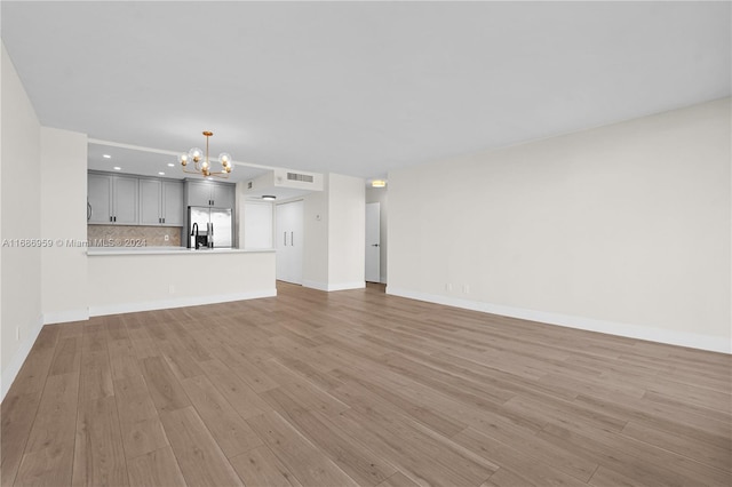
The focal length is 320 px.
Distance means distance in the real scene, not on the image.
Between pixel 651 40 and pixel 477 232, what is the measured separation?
11.3ft

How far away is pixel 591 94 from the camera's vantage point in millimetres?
3277

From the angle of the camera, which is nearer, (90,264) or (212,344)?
(212,344)

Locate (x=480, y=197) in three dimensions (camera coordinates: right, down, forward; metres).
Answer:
(1.96, -0.79, 5.53)

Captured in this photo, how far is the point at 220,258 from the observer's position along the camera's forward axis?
6004 millimetres

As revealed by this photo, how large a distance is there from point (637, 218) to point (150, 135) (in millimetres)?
6599

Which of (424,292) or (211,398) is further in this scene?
(424,292)

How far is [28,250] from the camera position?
332 cm

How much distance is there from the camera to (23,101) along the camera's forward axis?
316 centimetres

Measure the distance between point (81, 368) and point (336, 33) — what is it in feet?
11.6

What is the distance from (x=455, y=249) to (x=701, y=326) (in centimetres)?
321

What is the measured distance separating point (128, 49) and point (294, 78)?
1.28 meters

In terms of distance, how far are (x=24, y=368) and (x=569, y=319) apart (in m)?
6.06

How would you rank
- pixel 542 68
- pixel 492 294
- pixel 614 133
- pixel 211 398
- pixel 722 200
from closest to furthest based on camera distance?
pixel 211 398
pixel 542 68
pixel 722 200
pixel 614 133
pixel 492 294

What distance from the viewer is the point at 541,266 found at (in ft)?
15.7

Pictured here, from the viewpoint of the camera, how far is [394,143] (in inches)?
198

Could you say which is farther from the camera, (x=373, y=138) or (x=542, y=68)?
(x=373, y=138)

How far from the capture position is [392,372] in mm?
2881

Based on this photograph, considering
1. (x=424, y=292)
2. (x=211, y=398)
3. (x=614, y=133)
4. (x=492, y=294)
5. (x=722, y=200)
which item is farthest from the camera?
(x=424, y=292)

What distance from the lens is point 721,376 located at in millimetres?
2859

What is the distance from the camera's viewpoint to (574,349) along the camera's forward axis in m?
3.57

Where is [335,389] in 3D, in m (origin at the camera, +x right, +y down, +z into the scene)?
(-0.24, 1.14, 2.53)

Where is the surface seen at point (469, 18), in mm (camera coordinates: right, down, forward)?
(693, -1504, 2164)
